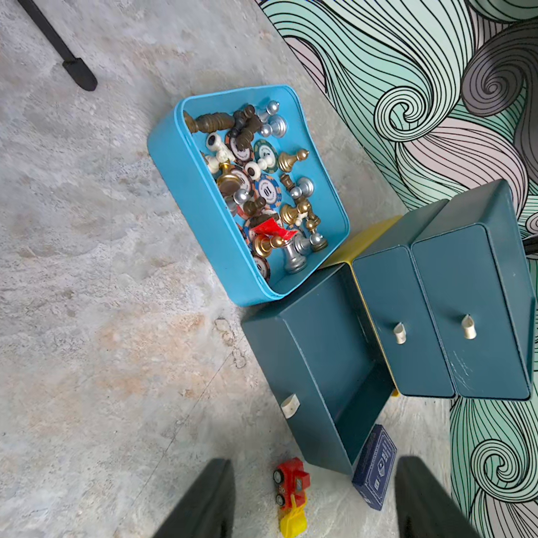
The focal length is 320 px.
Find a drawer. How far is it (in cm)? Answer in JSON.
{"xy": [309, 334], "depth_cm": 41.6}
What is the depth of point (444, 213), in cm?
38.6
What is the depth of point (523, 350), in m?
0.351
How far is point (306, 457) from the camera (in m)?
0.377
